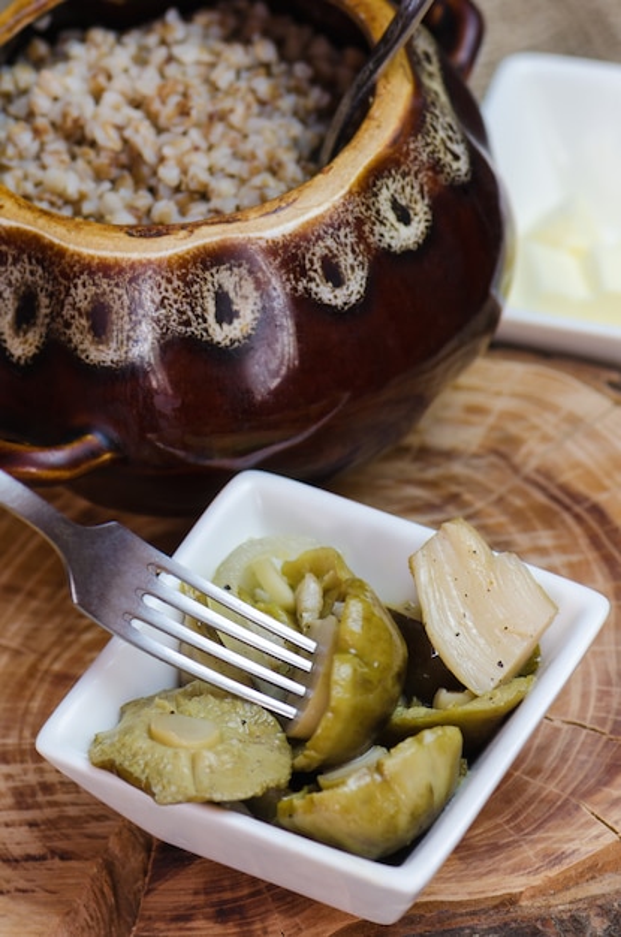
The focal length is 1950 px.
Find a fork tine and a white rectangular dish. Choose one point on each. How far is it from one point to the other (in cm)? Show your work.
Fork tine: pixel (207, 672), depth ≈ 42.2 cm
White rectangular dish: pixel (265, 840), depth ≈ 39.4 cm
Offset across the image ≈ 3.4 cm
Depth offset = 42.2 - 39.4 = 2.8 cm
Distance = √(offset across the image² + depth offset²) = √(3.4² + 2.8²) = 4.4 cm
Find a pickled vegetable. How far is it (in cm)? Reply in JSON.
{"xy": [350, 662], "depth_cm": 41.0}
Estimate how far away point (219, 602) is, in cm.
43.4
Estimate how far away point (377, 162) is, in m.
0.46
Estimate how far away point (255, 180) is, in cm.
48.4
